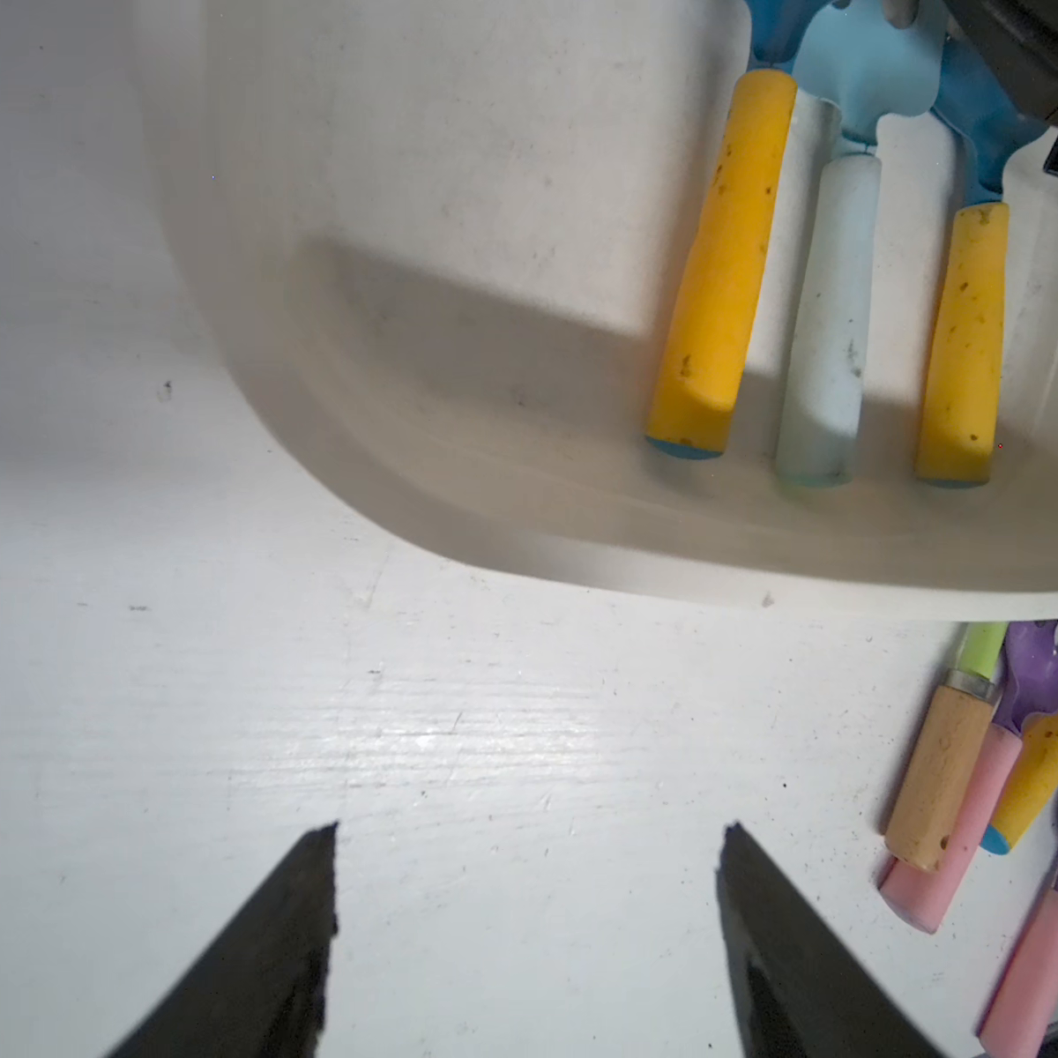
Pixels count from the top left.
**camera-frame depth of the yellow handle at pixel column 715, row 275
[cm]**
17.6 cm

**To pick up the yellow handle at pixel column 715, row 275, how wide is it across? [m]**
0.023 m

